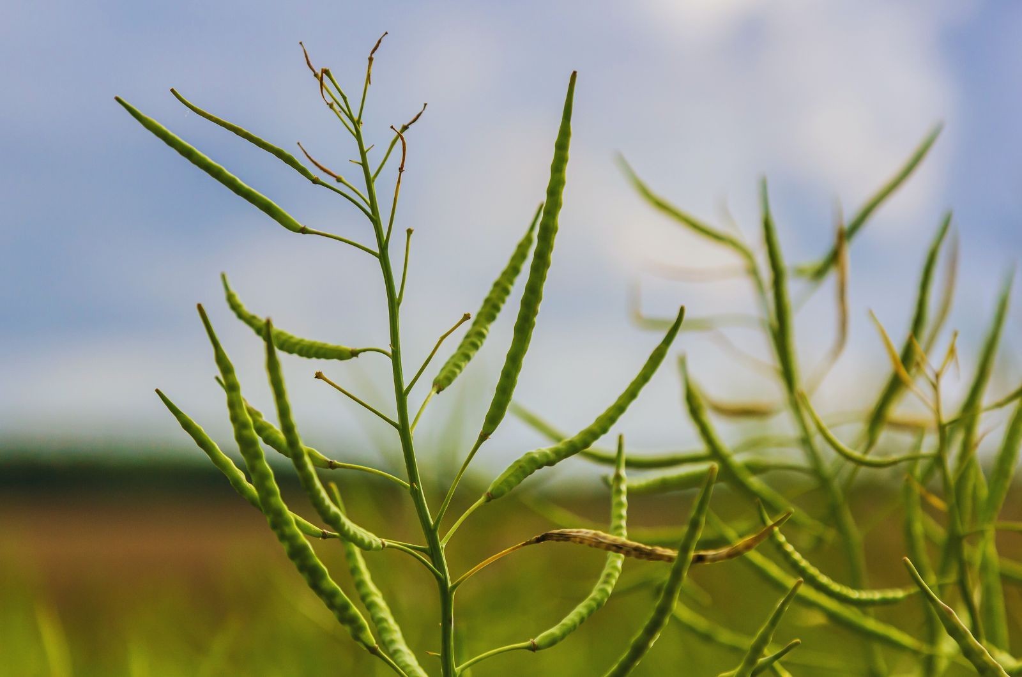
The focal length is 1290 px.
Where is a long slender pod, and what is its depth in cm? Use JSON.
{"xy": [529, 297], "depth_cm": 22.9}
